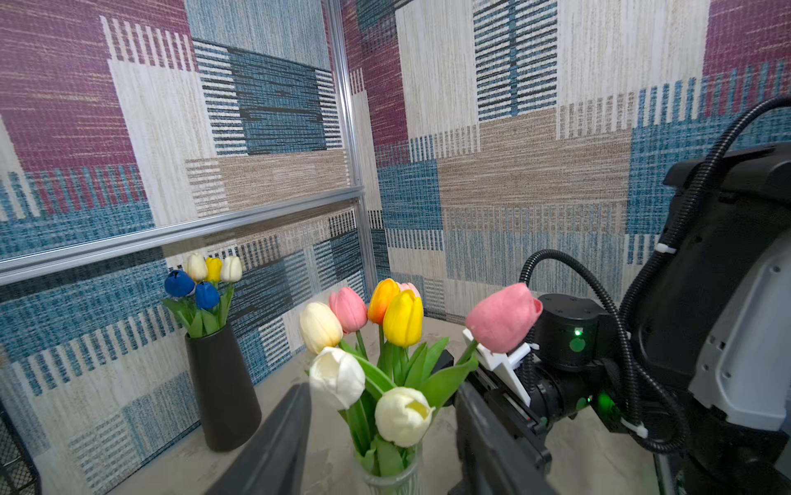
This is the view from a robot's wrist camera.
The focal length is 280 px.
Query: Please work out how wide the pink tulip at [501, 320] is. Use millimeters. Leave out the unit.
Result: 42
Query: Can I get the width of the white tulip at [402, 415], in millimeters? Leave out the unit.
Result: 36
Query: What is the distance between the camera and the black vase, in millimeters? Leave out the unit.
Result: 501
